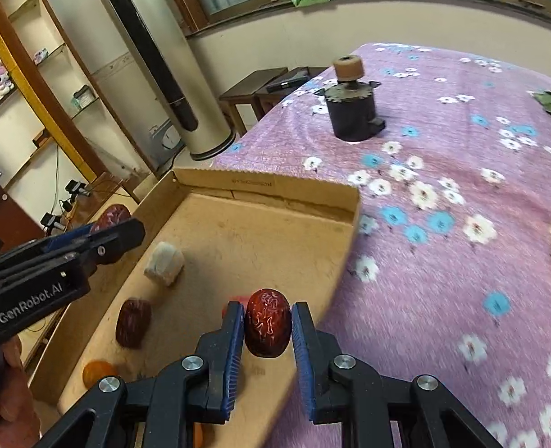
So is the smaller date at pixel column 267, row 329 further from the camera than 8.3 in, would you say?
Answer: no
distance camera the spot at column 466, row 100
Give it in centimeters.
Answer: I'd say 29.4 cm.
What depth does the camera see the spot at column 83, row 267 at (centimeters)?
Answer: The spot at column 83, row 267 sits about 9.8 cm away.
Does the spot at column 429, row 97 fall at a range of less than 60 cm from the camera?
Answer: yes
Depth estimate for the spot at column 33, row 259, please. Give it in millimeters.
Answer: Estimated at 95 mm.
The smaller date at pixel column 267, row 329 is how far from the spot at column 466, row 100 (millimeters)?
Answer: My estimate is 398 mm.
